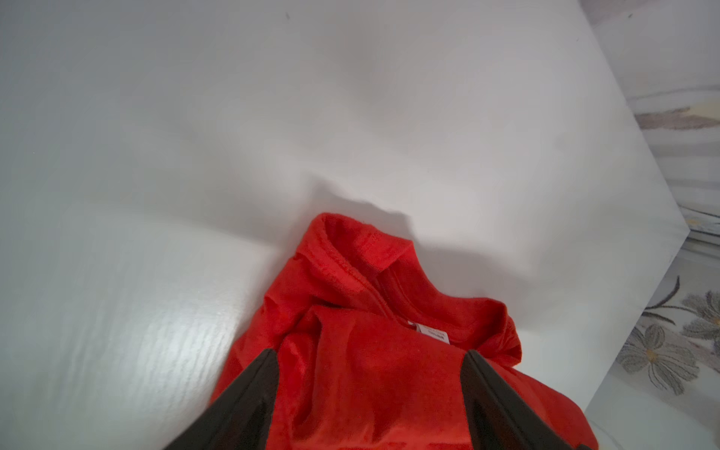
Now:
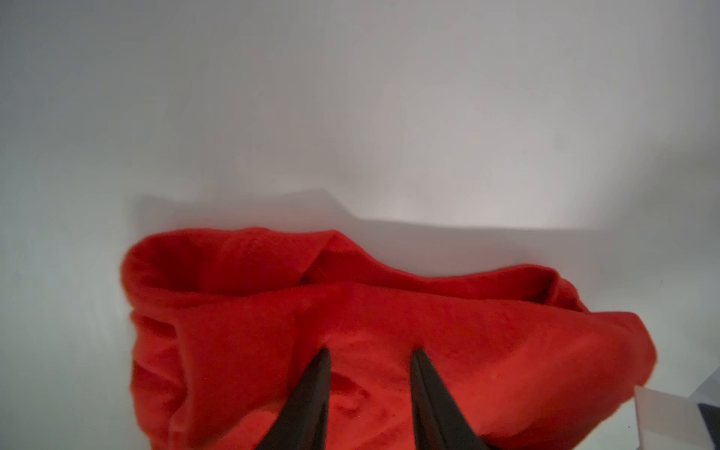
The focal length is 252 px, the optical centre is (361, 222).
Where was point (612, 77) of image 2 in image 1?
[456, 267]
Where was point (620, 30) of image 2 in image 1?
[457, 246]
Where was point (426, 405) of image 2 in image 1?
on the gripper
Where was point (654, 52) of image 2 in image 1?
[476, 256]
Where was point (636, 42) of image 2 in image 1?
[466, 252]
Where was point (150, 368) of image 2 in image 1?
moved
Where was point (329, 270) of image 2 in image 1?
moved
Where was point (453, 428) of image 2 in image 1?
on the gripper
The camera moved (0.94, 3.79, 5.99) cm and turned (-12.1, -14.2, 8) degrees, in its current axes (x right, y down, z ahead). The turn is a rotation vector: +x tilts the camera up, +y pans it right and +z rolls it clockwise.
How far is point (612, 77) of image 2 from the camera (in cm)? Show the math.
In image 1: (456, 267)
Lens distortion: small, but non-square pixels can throw off triangulation
Estimated depth ≈ 10.6 cm
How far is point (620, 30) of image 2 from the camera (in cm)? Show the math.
In image 1: (457, 246)
Lens distortion: small, but non-square pixels can throw off triangulation
Estimated depth ≈ 9.8 cm
